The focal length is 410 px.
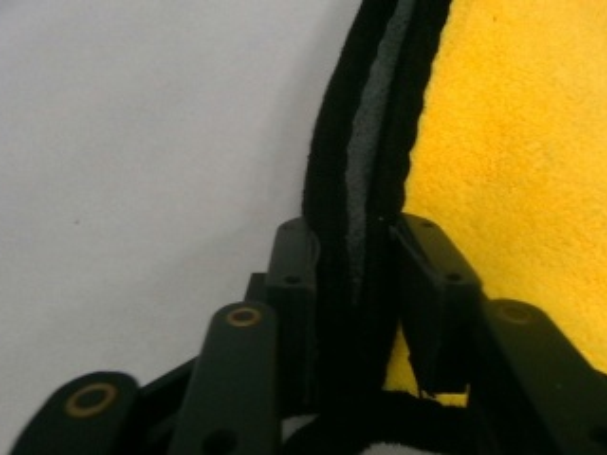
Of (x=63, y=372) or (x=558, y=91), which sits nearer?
(x=63, y=372)

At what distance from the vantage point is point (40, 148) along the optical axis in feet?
0.361

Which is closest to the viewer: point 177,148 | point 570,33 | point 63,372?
point 63,372

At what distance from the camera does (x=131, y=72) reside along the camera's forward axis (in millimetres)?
121

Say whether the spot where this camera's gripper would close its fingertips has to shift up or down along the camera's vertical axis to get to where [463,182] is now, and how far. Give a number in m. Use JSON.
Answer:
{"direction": "up", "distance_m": 0.018}

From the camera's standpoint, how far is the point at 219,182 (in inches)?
4.51

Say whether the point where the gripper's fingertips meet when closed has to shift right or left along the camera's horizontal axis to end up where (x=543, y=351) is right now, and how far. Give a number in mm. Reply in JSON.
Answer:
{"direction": "right", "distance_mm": 23}

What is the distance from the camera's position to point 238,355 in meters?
0.060

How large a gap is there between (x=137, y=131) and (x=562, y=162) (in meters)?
0.121

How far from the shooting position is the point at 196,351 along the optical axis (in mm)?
101

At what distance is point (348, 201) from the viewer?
97mm

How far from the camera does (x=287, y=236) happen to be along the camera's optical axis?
0.089 metres

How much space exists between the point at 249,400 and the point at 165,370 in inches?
2.14

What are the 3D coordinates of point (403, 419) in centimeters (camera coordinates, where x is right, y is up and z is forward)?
(2.1, -4.1, 8.7)

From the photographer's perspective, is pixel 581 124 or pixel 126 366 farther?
pixel 581 124

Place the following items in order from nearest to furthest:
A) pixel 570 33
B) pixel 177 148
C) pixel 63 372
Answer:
pixel 63 372
pixel 177 148
pixel 570 33

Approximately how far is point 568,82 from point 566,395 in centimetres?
11.7

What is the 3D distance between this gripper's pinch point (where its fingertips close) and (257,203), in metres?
0.029

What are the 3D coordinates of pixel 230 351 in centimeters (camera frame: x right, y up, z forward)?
(-1.1, -1.8, 6.1)

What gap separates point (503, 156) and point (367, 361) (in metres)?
0.069

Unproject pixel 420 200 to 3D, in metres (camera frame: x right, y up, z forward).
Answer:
(0.030, 0.007, 0.104)

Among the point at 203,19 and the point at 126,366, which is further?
the point at 203,19

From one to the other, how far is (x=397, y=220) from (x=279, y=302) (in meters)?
0.038

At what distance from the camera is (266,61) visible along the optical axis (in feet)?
0.423

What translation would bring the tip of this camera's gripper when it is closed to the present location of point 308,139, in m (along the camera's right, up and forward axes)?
(-0.011, 0.032, 0.007)

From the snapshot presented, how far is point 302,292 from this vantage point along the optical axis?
0.071 metres
